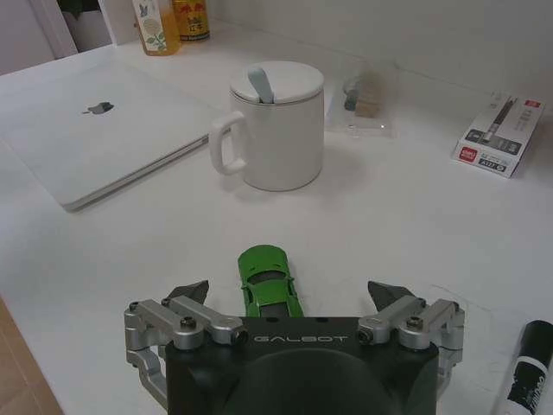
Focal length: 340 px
Taking 4 in as the threshold, is the green toy car at [268, 281] beyond it from the camera? Yes
which one closer to camera, the white lidded mug at [275, 124] or the black marker at [529, 362]? That would be the black marker.
Does the point at [514, 169] appear closer to the camera than the point at [535, 105] in this picture? Yes
